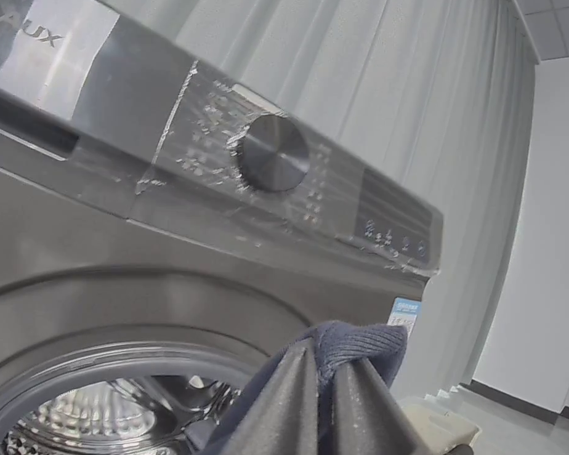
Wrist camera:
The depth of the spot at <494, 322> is 2065 mm.
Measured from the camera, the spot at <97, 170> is 182 mm away.
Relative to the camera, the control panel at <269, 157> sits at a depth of 228 mm.
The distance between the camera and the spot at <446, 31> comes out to 1236 mm.
